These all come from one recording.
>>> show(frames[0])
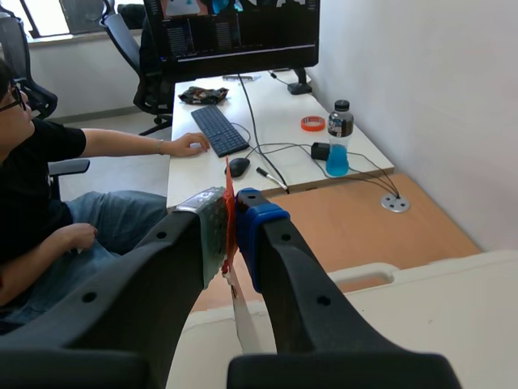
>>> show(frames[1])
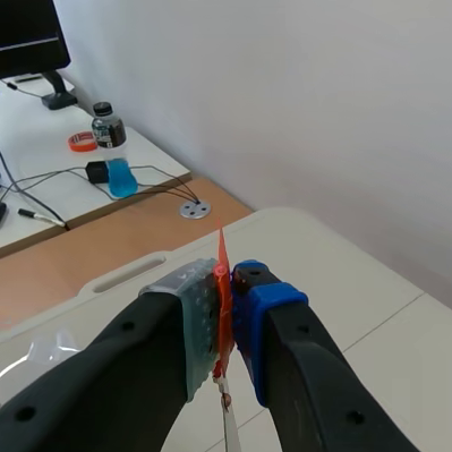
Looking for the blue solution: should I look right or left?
Left
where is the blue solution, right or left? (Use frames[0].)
Right
